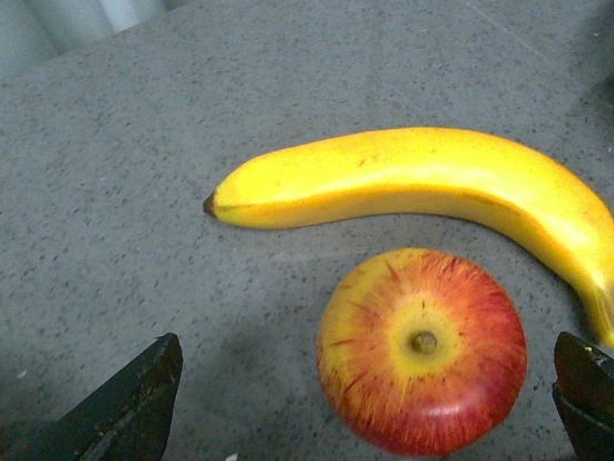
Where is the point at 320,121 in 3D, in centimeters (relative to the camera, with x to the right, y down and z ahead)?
(0.8, -6.4, 26.7)

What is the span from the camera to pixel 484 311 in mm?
134

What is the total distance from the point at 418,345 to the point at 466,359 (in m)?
0.014

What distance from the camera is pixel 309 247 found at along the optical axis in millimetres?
223

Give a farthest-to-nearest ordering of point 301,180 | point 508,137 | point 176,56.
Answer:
1. point 176,56
2. point 508,137
3. point 301,180

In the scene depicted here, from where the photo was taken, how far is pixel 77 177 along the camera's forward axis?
0.841 feet

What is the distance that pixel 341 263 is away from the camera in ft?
0.712

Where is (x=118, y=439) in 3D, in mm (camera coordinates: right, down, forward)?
(-31, 35, 73)

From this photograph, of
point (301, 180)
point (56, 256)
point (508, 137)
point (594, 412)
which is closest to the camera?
point (594, 412)

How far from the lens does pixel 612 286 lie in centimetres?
17.7

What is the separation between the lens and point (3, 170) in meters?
0.263

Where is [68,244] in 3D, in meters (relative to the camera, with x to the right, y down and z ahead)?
(-0.123, 0.007, 0.231)

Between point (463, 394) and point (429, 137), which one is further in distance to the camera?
point (429, 137)

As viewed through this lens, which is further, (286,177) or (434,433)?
(286,177)

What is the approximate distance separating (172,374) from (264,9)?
306 mm

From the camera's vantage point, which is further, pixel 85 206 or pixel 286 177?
pixel 85 206

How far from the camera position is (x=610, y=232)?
181 mm

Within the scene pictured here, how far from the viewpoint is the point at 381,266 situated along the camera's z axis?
0.145 meters

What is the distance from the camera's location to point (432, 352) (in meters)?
0.132

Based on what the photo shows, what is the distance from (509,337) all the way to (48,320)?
7.76 inches

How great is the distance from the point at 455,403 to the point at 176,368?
0.078 meters

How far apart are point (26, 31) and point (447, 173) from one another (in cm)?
30.8

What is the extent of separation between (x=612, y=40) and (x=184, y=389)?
1.088 feet
